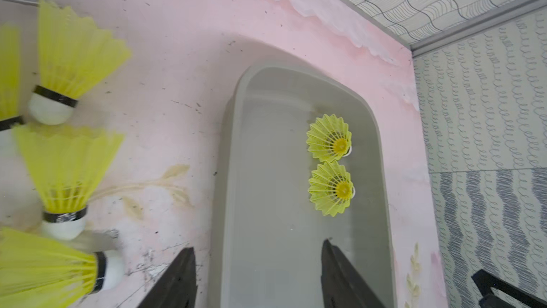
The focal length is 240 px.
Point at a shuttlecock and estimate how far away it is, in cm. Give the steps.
Position in the image: (68, 155)
Endpoints: (58, 238), (69, 126)
Apparent span = sqrt((69 - 58)^2 + (238 - 126)^2) = 113 px
Real span ≈ 8.0 cm
Depth = focal length * real span / apparent span = 240 * 8.0 / 113 = 17.0 cm
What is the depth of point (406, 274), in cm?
45.1
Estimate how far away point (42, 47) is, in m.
0.167
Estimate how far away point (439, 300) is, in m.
0.506
